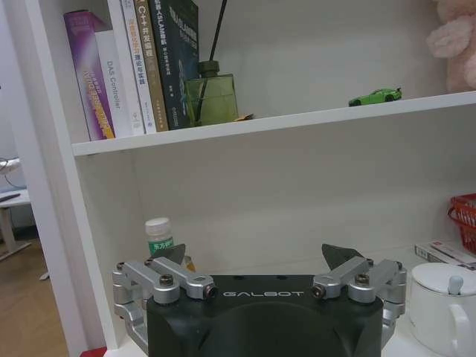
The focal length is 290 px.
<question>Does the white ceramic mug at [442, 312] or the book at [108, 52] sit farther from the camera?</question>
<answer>The book.</answer>
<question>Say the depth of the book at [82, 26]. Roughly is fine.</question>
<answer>Around 455 mm.</answer>
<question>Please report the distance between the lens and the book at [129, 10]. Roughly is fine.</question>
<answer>Around 446 mm.</answer>
